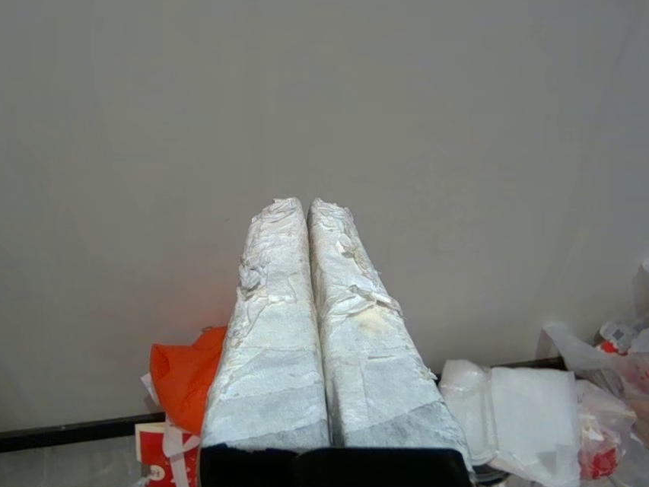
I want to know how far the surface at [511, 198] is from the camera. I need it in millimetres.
831
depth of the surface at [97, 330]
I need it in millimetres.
792
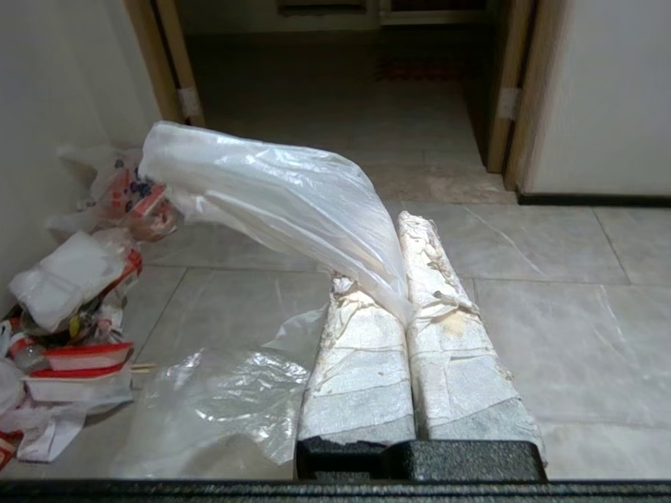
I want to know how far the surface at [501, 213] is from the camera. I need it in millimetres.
1424
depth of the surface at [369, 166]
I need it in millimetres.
1687
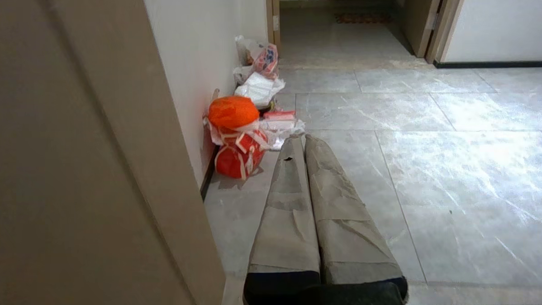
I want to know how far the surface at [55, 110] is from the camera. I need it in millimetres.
207
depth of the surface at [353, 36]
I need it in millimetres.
2675
